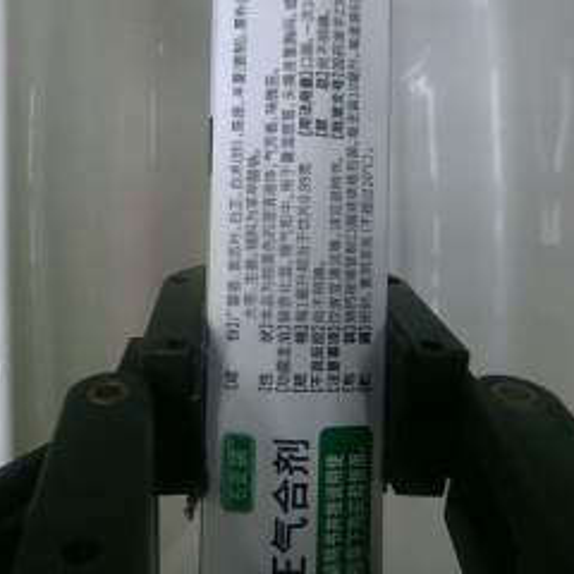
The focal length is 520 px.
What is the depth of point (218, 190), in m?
0.085
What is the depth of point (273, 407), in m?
0.083
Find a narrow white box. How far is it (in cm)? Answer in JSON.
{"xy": [300, 216], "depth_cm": 8.5}
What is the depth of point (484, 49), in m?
0.227
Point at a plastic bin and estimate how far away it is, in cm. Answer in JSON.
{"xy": [558, 180], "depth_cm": 22.6}
